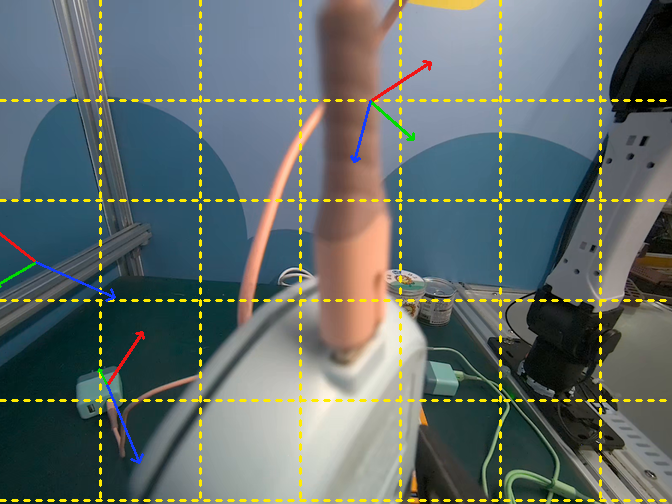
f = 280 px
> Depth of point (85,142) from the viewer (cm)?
50.4 cm
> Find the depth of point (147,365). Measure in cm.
36.5 cm
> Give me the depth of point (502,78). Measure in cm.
57.4 cm
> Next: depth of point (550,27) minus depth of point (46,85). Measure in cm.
11.9 cm
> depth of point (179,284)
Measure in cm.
54.6 cm
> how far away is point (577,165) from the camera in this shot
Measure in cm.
65.6 cm
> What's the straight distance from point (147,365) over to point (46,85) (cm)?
43.6 cm
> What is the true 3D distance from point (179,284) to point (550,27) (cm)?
82.5 cm
